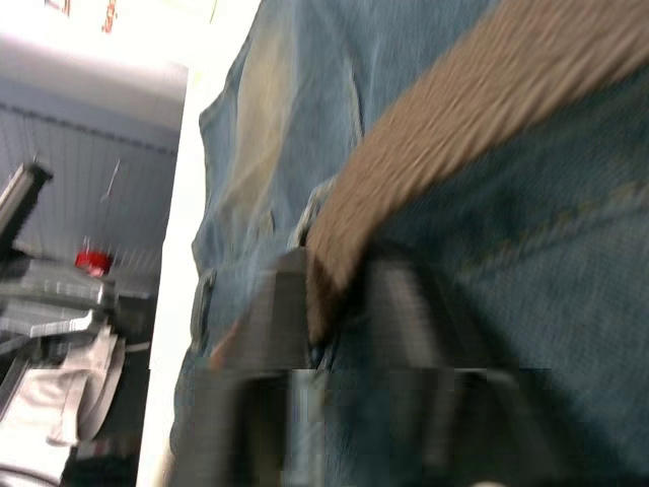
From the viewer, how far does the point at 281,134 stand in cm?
21.1

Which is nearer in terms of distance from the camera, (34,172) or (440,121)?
(440,121)

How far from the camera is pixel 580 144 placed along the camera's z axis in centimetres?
7.0

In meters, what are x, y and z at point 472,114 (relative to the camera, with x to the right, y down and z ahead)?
(0.027, -0.022, 0.071)

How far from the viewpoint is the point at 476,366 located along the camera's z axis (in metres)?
0.06

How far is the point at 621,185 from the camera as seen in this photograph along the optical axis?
67 millimetres

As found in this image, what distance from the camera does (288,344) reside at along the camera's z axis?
0.216 feet

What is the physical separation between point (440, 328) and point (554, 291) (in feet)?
0.08

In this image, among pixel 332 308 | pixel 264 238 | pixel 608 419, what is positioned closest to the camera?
pixel 608 419

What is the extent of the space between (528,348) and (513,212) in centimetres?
2.6

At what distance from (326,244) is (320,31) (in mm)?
142

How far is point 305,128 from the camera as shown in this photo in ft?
0.61

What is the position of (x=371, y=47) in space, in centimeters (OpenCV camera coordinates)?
(1.8, -7.0, 14.4)

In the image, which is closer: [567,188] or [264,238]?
[567,188]

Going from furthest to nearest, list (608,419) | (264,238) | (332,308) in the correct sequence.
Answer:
(264,238)
(332,308)
(608,419)

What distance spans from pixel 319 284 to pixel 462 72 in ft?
0.17

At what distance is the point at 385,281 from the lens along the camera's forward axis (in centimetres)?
7.5

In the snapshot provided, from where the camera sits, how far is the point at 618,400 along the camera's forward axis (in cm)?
6.2

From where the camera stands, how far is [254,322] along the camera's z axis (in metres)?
0.07

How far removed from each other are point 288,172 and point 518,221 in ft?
0.43

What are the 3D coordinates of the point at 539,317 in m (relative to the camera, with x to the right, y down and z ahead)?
(0.041, 0.014, 0.074)

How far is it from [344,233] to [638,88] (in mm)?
56

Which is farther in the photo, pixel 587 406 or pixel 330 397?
pixel 330 397
